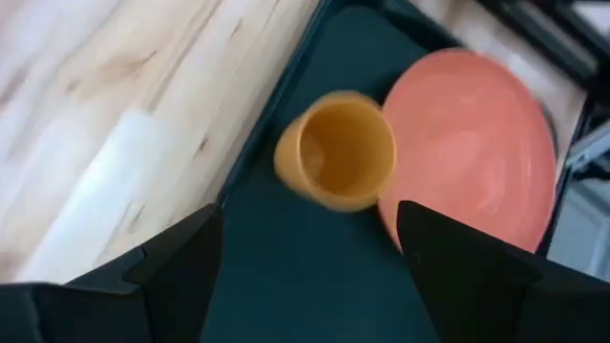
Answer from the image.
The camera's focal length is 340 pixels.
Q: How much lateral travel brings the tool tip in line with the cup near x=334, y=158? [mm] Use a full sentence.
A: To line the gripper up with the cup near x=334, y=158, it needs to move 42 mm to the right.
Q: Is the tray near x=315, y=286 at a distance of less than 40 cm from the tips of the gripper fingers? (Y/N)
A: Y
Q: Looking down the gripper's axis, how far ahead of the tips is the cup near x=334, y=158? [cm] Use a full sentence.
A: Projected onto the approach axis, the distance from the fingertips to the cup near x=334, y=158 comes to 20.5 cm.
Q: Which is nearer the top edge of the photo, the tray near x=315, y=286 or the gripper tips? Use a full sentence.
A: The gripper tips are closer to the top edge than the tray near x=315, y=286.
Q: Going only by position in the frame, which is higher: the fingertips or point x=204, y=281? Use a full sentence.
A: The fingertips are higher in the frame.
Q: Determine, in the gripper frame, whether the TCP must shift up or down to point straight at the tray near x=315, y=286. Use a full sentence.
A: In the gripper's frame, the vertical direction toward the tray near x=315, y=286 is down.
